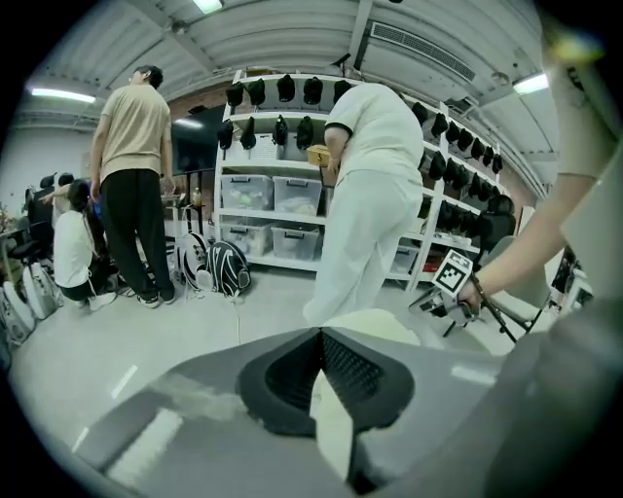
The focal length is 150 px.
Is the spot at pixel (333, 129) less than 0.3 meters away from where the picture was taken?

no

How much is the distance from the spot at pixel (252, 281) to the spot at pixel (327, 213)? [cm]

The distance is about 86.0 centimeters.

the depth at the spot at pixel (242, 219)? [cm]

I'd say 123.4 centimeters.

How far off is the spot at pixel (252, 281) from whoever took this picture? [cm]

Around 119.9 centimeters.

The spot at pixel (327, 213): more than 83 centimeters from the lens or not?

yes

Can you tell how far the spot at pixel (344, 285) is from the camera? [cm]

Its depth is about 61.3 centimeters.

